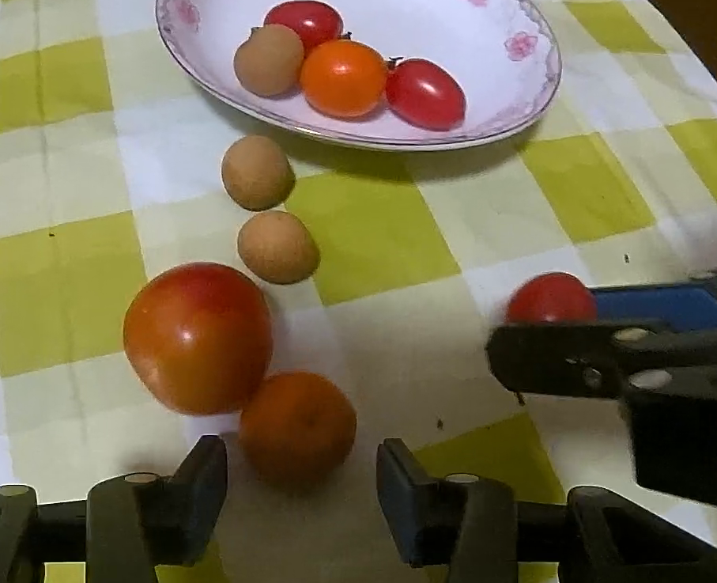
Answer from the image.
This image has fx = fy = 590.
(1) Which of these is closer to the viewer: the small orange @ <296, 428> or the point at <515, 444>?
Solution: The small orange @ <296, 428>
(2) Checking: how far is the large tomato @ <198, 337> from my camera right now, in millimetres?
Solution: 147 millimetres
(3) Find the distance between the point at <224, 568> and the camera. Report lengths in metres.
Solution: 0.150 metres
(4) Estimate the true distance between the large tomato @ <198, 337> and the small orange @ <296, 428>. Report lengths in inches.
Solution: 1.4 inches
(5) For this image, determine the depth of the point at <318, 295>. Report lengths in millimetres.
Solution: 203 millimetres
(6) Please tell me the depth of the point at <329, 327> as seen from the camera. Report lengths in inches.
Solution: 7.8 inches
